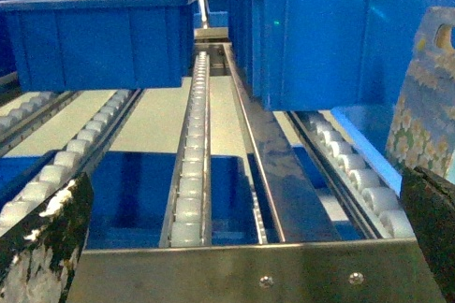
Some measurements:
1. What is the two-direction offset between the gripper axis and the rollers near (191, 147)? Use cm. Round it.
Left by 4cm and down by 21cm
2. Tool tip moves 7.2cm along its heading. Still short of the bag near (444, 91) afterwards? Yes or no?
Yes
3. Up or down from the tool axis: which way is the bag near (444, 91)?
Down
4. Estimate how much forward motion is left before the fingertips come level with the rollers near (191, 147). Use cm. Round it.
28cm
